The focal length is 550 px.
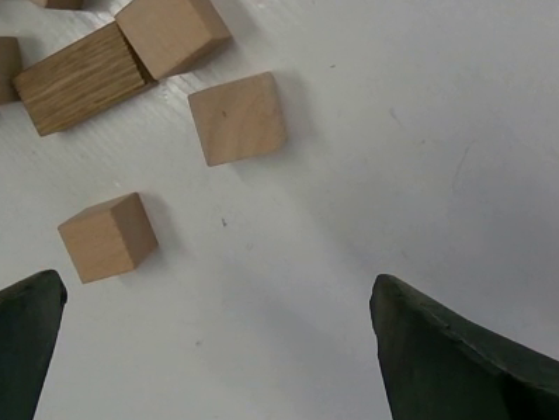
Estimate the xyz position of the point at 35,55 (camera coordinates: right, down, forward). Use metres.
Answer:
(-0.114, -0.072, 0.250)

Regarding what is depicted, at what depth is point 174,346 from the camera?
0.940 feet

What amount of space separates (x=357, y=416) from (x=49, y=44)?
235 millimetres

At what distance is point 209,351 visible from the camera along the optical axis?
284 mm

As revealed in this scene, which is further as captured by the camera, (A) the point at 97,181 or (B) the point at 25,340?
(A) the point at 97,181

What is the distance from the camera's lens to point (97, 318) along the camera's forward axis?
28.9cm

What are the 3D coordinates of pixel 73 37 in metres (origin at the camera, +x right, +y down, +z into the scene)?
(-0.094, -0.079, 0.245)

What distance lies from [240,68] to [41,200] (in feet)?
0.41

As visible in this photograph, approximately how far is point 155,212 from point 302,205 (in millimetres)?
72

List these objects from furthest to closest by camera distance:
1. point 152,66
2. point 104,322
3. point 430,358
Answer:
point 104,322, point 152,66, point 430,358

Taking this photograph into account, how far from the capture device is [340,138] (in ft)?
0.79

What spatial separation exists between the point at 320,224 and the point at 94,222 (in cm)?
10.1

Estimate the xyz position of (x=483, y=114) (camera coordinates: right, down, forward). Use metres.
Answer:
(0.082, -0.038, 0.229)

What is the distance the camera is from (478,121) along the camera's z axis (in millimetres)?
230

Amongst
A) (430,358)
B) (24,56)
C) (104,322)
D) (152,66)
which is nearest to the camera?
(430,358)

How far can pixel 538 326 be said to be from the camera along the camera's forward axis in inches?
9.91

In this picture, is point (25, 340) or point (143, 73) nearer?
point (25, 340)

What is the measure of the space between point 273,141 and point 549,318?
0.15 meters

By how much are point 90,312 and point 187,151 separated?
0.11 meters

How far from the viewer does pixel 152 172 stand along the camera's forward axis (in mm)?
259

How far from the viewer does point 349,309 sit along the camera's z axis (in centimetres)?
26.4

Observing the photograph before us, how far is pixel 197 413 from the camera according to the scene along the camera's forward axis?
11.69 inches
